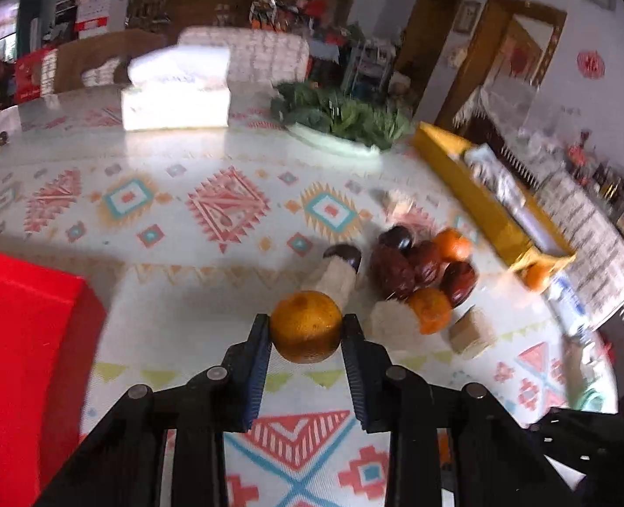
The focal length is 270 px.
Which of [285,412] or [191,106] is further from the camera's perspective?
[191,106]

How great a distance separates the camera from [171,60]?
234 millimetres

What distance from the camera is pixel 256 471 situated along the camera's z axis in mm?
96

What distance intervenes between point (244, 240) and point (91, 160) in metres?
0.211

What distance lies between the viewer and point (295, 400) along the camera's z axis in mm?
127

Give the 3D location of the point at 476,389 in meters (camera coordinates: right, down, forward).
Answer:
(0.055, 0.045, 0.069)

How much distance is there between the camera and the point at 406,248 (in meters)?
0.202

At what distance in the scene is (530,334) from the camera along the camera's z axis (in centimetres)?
20.4

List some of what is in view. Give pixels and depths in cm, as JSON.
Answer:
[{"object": "pale block", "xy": [337, 281], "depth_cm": 15.4}]

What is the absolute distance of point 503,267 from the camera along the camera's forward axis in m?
0.266

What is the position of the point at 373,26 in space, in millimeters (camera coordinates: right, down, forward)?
(1060, -3798, 3231)

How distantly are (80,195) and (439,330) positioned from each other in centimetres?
31.5

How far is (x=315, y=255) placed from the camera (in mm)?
200

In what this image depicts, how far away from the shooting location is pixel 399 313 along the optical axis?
14.4 cm

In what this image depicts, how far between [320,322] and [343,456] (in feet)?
0.251

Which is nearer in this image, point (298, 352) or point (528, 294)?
point (298, 352)

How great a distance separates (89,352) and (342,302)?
0.146m

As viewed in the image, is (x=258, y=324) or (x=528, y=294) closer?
(x=258, y=324)
